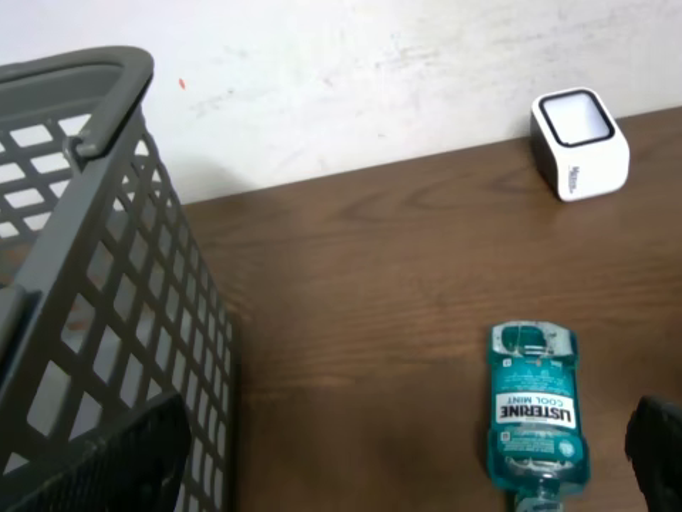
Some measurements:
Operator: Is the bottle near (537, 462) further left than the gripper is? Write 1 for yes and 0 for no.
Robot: 0
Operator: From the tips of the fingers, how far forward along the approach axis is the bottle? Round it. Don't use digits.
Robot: fifteen centimetres
